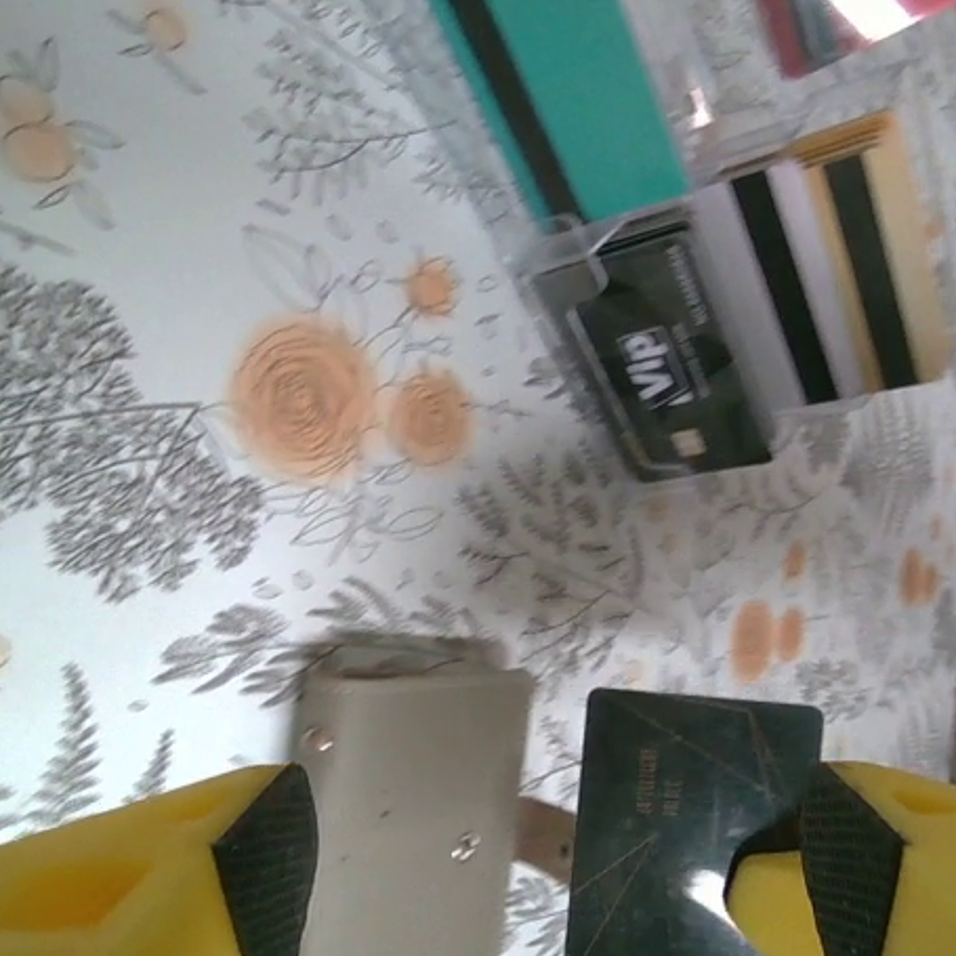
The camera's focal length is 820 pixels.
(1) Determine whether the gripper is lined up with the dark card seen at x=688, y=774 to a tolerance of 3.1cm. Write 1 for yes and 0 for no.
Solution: 0
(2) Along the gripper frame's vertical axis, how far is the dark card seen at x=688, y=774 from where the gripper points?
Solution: The gripper should go 6.2cm down.
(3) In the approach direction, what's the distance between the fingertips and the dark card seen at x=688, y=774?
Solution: Something like 6.8cm.
